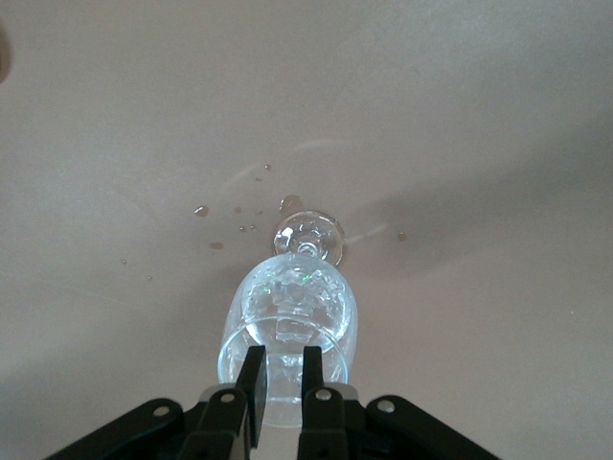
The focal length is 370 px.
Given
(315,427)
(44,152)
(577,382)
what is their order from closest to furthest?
(315,427)
(44,152)
(577,382)

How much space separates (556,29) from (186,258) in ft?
1.270

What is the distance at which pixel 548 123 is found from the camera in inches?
12.51

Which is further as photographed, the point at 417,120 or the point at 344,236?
the point at 344,236

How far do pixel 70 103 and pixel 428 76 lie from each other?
0.327 m

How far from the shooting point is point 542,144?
323mm

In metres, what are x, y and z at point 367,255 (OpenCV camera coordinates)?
(0.057, 0.023, 0.364)

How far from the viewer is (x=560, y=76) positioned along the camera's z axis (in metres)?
0.307

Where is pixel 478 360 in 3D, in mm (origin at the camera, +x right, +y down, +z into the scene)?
(179, 136, 388)

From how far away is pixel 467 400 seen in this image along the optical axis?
0.403 meters

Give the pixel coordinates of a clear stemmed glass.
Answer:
(292, 307)

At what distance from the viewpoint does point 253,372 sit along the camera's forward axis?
136 mm

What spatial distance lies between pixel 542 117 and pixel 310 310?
27.7 centimetres

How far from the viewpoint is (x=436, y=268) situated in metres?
0.363

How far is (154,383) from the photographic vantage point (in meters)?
0.428

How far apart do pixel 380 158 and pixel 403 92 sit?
5.9 cm

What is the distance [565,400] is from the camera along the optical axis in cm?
39.4

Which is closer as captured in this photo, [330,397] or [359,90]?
[330,397]
